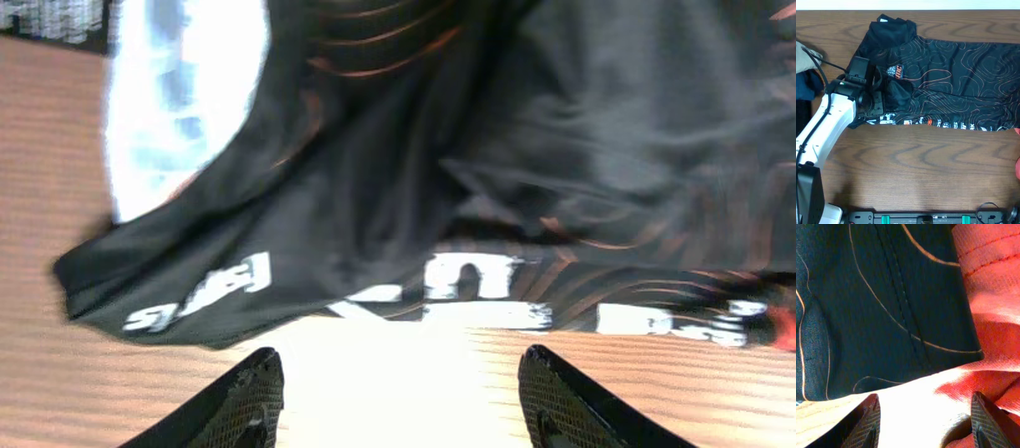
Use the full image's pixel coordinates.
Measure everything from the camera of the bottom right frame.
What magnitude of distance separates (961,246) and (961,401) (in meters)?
0.078

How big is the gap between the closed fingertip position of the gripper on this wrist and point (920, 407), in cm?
2.4

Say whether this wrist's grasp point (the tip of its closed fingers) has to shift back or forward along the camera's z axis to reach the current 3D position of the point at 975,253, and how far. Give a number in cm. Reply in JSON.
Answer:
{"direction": "back", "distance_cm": 2.3}

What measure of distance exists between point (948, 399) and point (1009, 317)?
0.058 metres

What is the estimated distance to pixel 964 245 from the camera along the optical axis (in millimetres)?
71

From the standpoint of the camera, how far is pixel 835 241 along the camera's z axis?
7.6cm

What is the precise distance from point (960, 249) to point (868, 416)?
70 mm

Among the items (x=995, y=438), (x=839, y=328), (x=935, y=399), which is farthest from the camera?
(x=935, y=399)

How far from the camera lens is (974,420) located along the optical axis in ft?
0.284

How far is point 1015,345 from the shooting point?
0.266ft

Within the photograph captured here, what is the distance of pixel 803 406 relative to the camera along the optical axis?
13.0 centimetres

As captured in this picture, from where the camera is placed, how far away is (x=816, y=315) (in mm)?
91

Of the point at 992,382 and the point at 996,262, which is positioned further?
the point at 992,382

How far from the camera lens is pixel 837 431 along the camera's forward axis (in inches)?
2.48

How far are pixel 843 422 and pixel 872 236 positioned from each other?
0.064 metres

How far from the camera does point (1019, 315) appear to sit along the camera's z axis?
73 millimetres

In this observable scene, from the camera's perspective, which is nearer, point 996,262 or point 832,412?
point 996,262

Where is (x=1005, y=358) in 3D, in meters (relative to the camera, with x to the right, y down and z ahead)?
(0.041, 0.010, 0.082)

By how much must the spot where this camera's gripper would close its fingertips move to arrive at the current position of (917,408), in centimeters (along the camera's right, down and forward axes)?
(-0.2, 0.8, 2.4)

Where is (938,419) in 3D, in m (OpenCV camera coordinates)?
(0.018, 0.050, 0.121)

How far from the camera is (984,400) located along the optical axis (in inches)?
3.16

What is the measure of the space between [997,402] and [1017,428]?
0.112 ft

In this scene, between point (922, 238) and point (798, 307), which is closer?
point (922, 238)

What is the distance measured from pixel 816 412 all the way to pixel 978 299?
119 mm

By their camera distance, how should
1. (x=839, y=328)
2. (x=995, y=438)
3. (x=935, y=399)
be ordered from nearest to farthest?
1. (x=995, y=438)
2. (x=839, y=328)
3. (x=935, y=399)

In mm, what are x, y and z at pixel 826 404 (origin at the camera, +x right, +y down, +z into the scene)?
(-50, 42, 127)

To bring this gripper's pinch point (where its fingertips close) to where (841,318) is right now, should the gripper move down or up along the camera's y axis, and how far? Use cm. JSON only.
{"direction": "up", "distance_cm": 4.2}
